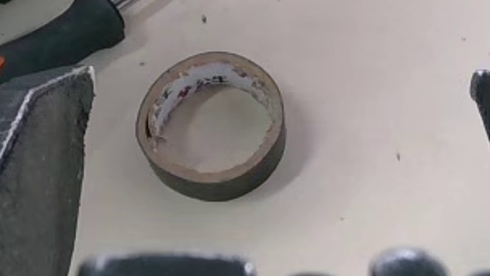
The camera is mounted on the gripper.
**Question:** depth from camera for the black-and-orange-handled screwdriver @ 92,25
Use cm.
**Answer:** Its depth is about 24.3 centimetres.

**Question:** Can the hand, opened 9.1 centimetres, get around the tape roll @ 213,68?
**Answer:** yes

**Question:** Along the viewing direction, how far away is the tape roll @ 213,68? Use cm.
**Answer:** Its depth is about 23.3 centimetres.

